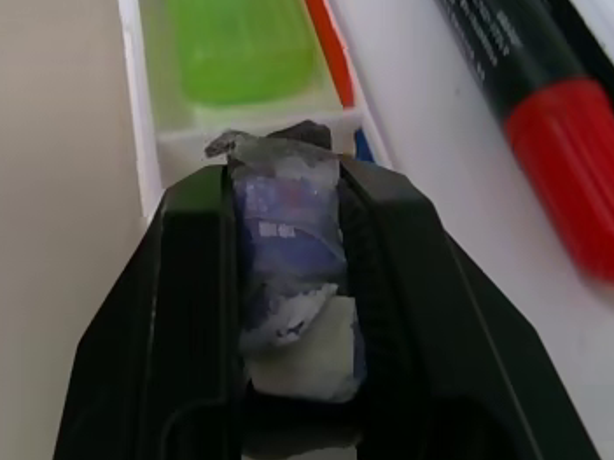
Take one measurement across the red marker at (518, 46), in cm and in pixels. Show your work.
Actual span ≈ 1.7 cm
Opposite edges: (475, 72), (555, 26)
Apparent span = √((555 − 475)² + (72 − 26)²) = 92 px
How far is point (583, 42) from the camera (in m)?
0.132
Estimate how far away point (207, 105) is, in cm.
14.2
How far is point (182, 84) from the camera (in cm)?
14.4
